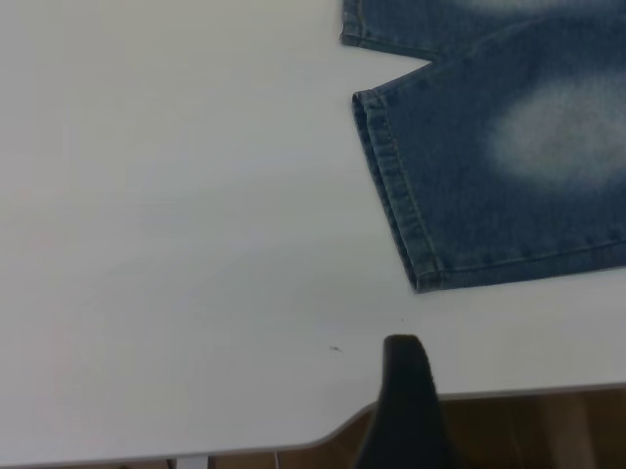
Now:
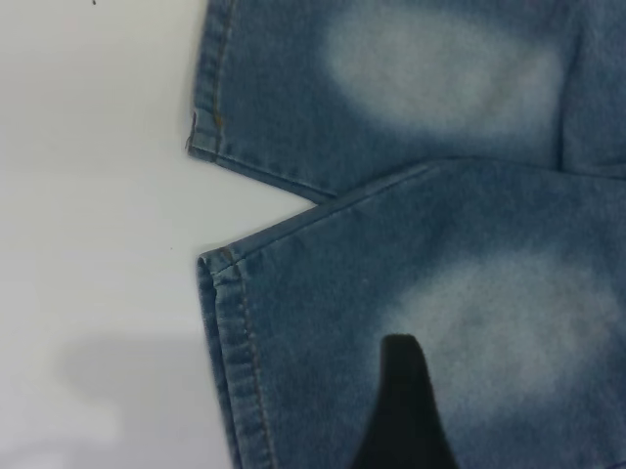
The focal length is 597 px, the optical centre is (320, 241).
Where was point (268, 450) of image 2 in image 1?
[413, 208]
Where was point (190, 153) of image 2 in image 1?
[342, 42]
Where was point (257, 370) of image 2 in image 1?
[400, 160]
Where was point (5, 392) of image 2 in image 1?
[248, 185]
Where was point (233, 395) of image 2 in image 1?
[383, 174]
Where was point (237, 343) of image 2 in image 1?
[384, 144]
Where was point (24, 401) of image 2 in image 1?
[259, 190]
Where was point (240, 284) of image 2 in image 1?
[383, 110]
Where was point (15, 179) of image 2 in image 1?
[247, 71]
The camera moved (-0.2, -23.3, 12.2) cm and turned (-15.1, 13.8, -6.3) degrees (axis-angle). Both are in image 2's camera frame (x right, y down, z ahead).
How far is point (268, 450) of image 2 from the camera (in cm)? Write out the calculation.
Match in image 1: (413, 208)
Lens distortion: small
Without the rotation = (413, 208) rotated by (15.1, -13.8, 6.3) degrees = (281, 48)
Parallax in y = 48 - 450 = -402 px
Pixels from centre = 48 - 241 = -193 px
Depth = (focal length * move down - pixels from centre * move ahead) / parallax = (597 * (-23.3) - (-193) * 12.2) / (-402) = (-13910.1 - (-2354.6)) / (-402) = -11555.5 / (-402) = 28.7 cm
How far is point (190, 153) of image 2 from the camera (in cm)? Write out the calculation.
Match in image 1: (342, 42)
Lens distortion: small
Without the rotation = (342, 42) rotated by (15.1, -13.8, 6.3) degrees = (224, -165)
Parallax in y = -165 - 153 = -318 px
Pixels from centre = -165 - 241 = -406 px
Depth = (focal length * move down - pixels from centre * move ahead) / parallax = (597 * (-23.3) - (-406) * 12.2) / (-318) = (-13910.1 - (-4953.2)) / (-318) = -8956.9 / (-318) = 28.2 cm
